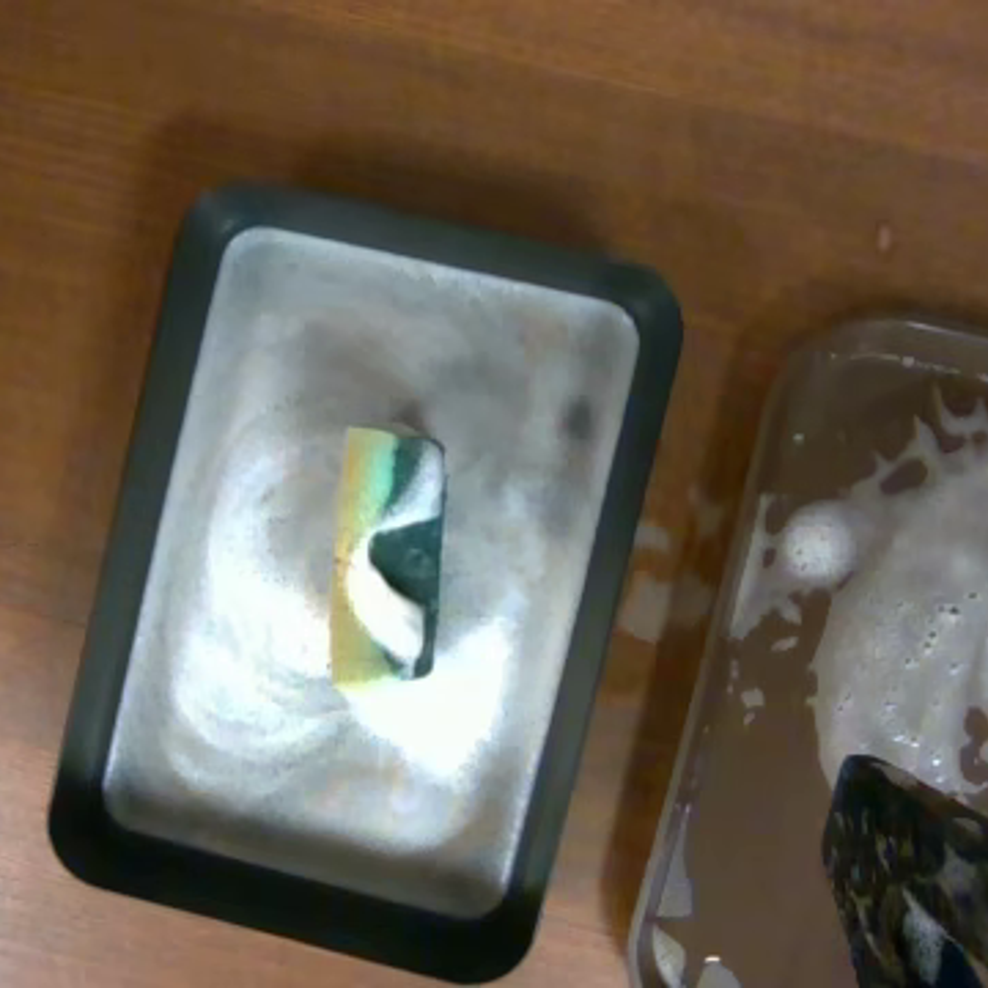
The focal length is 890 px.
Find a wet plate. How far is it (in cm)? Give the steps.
Position in the image: (303, 800)
Opposite edges: (271, 928), (445, 227)
Span in pixels = sqrt((445 - 271)**2 + (928 - 227)**2) = 722 px
True span ~ 27.8 cm
Distance = focal length * true span / span in pixels = 890 * 27.8 / 722 = 34.3 cm
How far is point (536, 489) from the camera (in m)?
0.356
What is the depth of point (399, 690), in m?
0.360
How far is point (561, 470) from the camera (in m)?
0.355
